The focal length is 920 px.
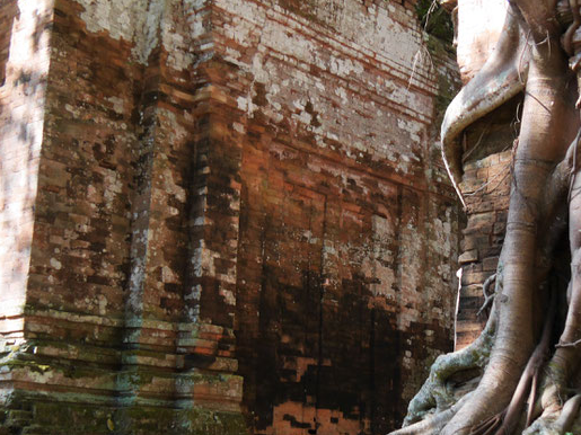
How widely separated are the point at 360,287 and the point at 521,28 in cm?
498

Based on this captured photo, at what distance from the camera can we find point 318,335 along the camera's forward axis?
919cm

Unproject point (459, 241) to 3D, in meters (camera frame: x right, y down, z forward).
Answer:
(2.02, 0.29, 10.86)

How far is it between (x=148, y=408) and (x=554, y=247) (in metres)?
3.91

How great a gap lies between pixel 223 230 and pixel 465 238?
324 cm

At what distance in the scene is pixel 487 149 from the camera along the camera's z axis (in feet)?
18.0

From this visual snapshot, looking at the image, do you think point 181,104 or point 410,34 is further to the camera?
point 410,34

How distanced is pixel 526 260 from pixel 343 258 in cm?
491

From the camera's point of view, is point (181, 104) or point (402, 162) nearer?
point (181, 104)

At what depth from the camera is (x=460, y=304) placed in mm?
5329

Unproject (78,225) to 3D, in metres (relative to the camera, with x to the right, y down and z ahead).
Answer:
(-1.77, 0.07, 7.72)

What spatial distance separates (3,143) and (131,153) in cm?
109

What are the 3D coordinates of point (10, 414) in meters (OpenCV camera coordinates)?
(-2.11, 1.48, 6.89)

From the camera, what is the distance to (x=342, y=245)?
31.7 ft

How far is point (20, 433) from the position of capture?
6888 mm

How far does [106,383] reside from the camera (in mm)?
7526

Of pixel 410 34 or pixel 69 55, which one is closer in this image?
pixel 69 55

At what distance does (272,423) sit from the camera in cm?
861

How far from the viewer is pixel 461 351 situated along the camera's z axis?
4852 mm

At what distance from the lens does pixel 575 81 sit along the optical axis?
498 centimetres

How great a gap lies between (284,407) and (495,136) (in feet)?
13.8
